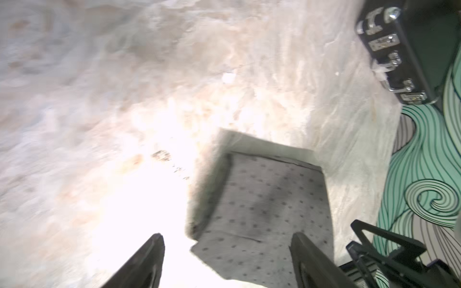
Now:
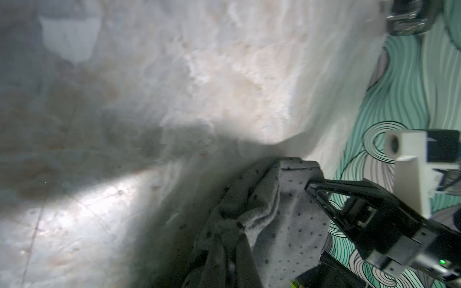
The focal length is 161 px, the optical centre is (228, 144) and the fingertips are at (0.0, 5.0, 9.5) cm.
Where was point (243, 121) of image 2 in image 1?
[275, 123]
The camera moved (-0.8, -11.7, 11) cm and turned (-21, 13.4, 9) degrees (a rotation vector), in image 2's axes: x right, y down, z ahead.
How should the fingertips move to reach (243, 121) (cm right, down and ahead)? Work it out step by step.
In image 1: (275, 123)
Lens distortion: small
Corrected for the turn = (275, 123) rotated by (21, -13.4, -9) degrees = (230, 54)
Disparity in y = 54 - 121 = -67 px
Pixels from centre = 54 - 144 = -90 px
Depth = (focal length × move down - pixels from centre × move ahead) / disparity = (161 × (-11.7) - (-90) × 11) / (-67) = (-1883.7 - (-990)) / (-67) = -893.7 / (-67) = 13.3 cm
Right of the camera = (x - centre x) × depth / focal length = (243 - 228) × 13.3 / 161 = 1.2 cm
Down from the camera = (y - centre y) × depth / focal length = (121 - 144) × 13.3 / 161 = -1.9 cm
From the fingertips = (right, down, depth) - fingertips = (1.2, -1.9, 13.3) - (0.0, 5.0, 9.5) = (1.2, -6.9, 3.8) cm
Is that point where the fingertips would close? no
